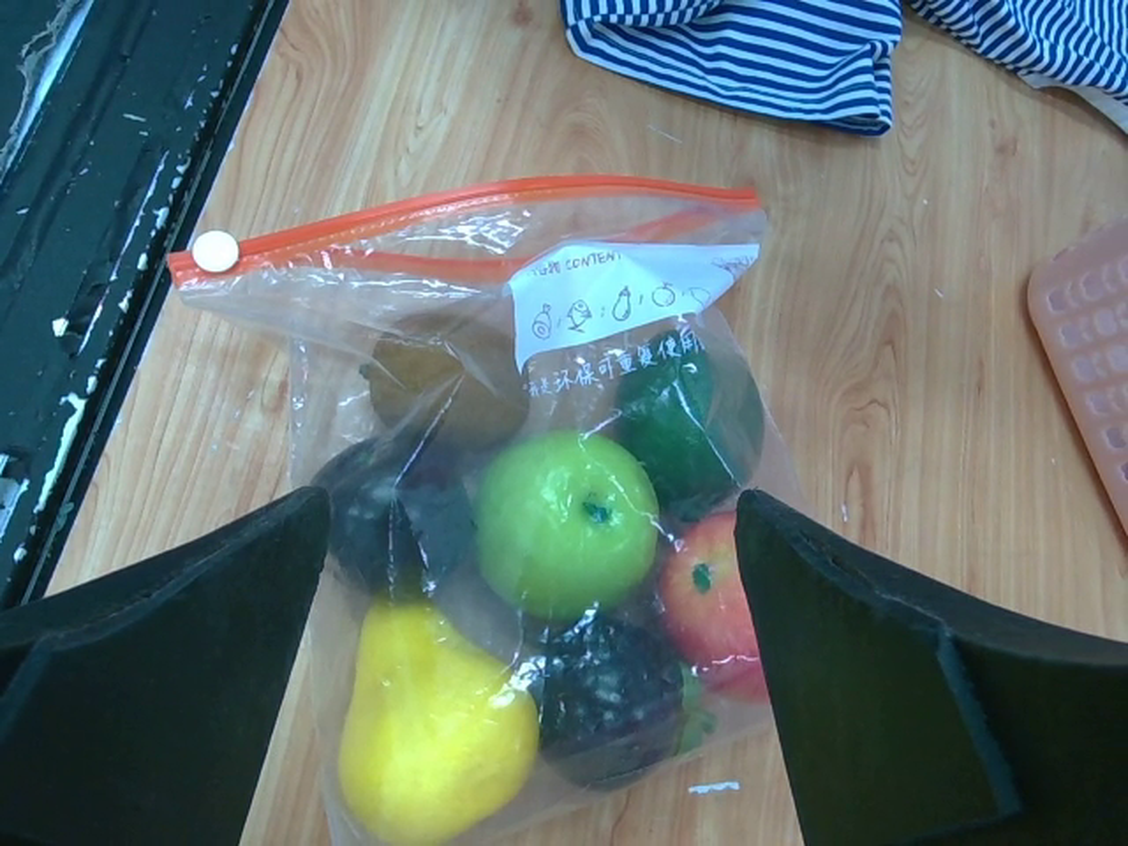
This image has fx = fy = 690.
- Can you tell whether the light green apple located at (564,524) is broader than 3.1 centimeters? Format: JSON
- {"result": true}
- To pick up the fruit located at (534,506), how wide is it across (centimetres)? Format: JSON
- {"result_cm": 7}
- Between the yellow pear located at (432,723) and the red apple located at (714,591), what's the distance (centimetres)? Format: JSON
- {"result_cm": 12}
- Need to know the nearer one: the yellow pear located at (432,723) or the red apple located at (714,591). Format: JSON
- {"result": "yellow pear"}
